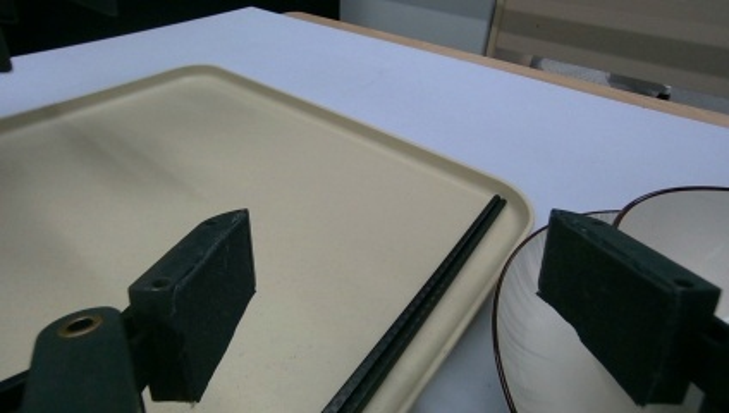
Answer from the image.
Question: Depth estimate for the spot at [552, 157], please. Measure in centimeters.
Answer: That's 29 centimeters.

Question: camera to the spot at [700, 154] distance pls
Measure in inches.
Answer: The spot at [700, 154] sits about 12 inches away.

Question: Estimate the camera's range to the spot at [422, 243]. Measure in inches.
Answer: That's 8 inches.

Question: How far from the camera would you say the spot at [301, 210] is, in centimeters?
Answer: It's 24 centimeters away.

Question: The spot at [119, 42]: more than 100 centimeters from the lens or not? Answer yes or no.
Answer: no

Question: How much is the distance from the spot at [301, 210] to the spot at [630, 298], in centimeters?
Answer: Around 19 centimeters.

